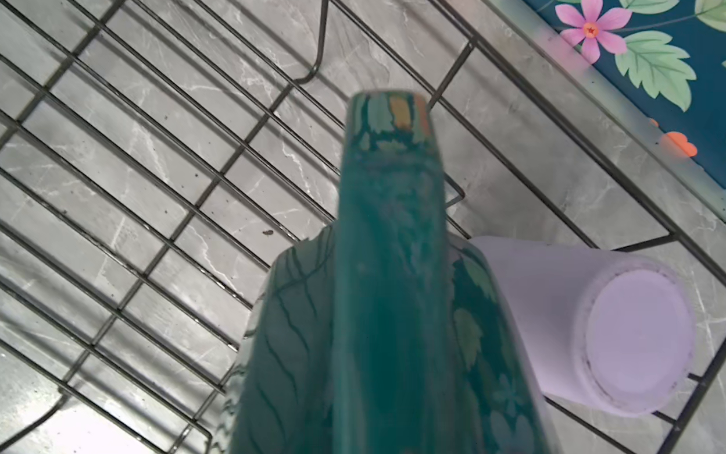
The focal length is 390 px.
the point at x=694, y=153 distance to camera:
34.5cm
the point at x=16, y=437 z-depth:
24.4cm
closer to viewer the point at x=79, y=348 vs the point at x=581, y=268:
the point at x=581, y=268
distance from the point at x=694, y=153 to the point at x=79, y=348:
51.5cm
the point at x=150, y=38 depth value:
28.3cm
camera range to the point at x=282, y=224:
28.3cm
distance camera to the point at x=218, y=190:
27.9cm
